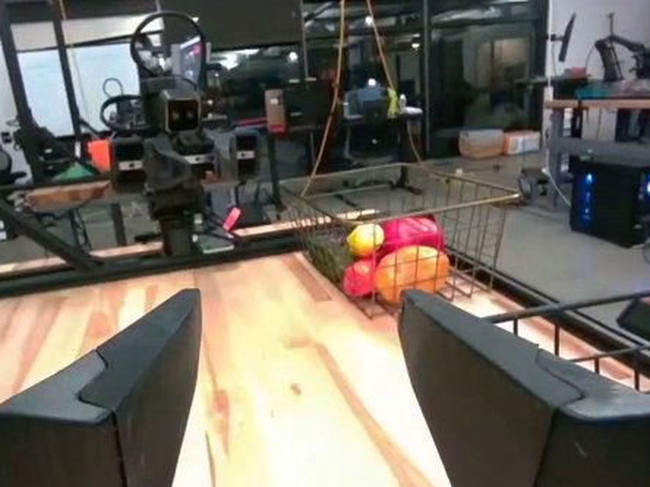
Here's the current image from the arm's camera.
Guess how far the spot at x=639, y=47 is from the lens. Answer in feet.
Roughly 11.6 feet from the viewpoint.

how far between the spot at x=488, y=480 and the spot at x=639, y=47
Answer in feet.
approx 14.1 feet

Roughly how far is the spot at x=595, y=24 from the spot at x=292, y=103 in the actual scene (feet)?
Just about 8.6 feet.

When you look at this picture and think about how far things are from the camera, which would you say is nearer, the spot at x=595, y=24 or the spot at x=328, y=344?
The spot at x=328, y=344 is closer.

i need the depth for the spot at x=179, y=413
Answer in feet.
Estimated at 0.3 feet.

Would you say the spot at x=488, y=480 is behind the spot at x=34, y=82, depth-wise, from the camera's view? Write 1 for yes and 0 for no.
0

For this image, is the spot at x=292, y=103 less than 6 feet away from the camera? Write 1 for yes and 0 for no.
0

